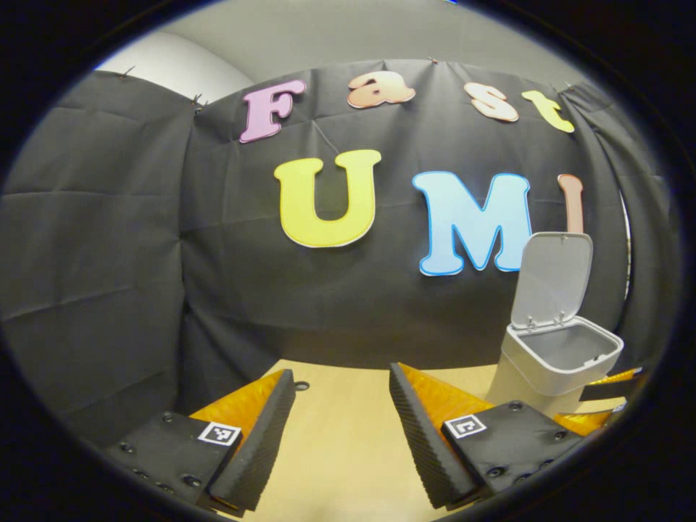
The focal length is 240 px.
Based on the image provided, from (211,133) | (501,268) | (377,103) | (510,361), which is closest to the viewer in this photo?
(510,361)

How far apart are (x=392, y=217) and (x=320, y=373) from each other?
61.2cm

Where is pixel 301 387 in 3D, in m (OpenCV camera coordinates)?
(-0.136, 0.442, 0.607)

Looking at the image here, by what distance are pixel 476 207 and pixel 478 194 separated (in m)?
0.051

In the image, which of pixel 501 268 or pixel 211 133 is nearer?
pixel 501 268

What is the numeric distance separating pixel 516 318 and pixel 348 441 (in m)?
0.468

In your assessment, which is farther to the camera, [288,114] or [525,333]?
[288,114]

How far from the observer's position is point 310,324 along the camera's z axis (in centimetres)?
71.5

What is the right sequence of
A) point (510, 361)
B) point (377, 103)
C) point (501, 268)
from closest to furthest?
point (510, 361), point (501, 268), point (377, 103)

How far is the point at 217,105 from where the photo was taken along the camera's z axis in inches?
29.89

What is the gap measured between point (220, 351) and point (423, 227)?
91.7cm

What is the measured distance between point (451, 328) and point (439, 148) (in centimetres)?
62.1

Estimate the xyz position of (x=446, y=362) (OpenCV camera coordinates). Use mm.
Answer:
(327, 373, 645)

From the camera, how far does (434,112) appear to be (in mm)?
596

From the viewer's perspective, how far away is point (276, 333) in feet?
2.447

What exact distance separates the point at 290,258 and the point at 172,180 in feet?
2.318

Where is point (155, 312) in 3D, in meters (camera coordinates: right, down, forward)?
(-0.728, 0.217, 0.638)

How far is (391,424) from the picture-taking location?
42.7 cm

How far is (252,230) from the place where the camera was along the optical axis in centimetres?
73.2

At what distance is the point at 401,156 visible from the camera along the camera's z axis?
633 mm

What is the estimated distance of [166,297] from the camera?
70.0 centimetres

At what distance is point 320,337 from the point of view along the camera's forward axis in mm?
716
